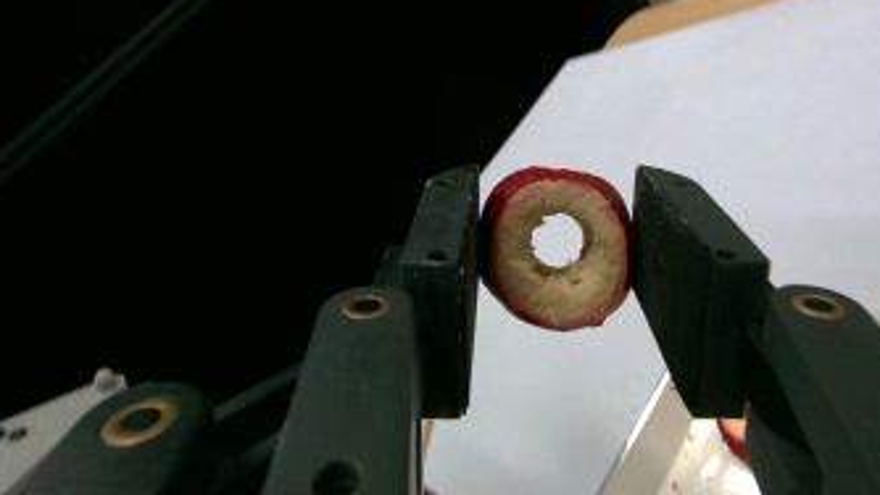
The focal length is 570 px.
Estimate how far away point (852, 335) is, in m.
0.06
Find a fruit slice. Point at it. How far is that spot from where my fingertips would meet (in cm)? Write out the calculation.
Where the fingertips would meet: at (552, 212), depth ≈ 11.2 cm
Fruit slice: at (559, 296), depth ≈ 8.5 cm
Forward = object depth − fingertip depth = 8.5 − 11.2 = -2.7 cm
Right of the fingertips ≈ -0.1 cm
Down from the fingertips ≈ 1.1 cm
Total distance = √(forward² + right² + down²) = √((-2.7)² + (-0.1)² + 1.1²) = 2.9 cm
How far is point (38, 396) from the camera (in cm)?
103.2
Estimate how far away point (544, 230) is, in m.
0.40
